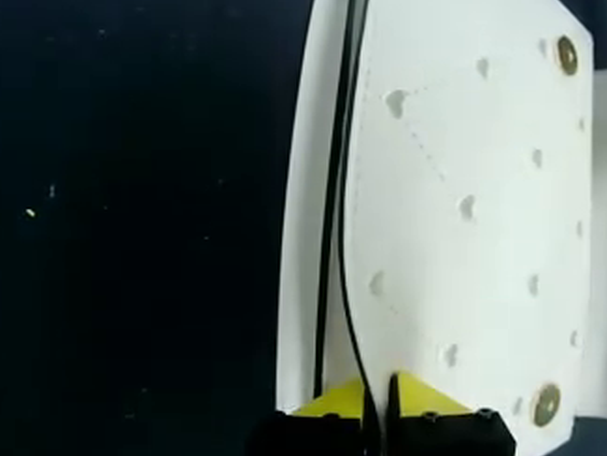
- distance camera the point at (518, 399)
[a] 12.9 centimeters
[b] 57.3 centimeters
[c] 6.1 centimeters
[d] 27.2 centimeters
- [a]
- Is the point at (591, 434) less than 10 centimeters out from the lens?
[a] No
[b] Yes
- [a]
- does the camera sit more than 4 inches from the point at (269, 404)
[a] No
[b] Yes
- [b]
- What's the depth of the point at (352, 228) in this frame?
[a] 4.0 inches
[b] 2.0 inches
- [a]
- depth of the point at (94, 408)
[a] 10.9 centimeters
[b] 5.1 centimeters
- [a]
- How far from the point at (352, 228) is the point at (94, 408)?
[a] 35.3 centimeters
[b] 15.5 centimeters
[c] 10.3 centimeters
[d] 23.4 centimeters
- [c]
